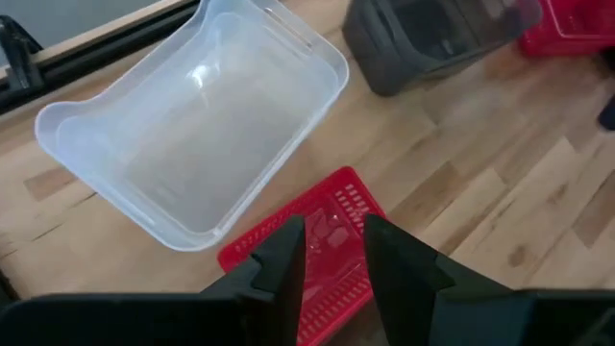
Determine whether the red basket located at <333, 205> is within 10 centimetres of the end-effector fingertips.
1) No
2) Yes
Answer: 1)
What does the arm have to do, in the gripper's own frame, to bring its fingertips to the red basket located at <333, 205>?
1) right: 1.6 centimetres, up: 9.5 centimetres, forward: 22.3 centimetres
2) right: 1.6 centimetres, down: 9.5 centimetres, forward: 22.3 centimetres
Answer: 2)
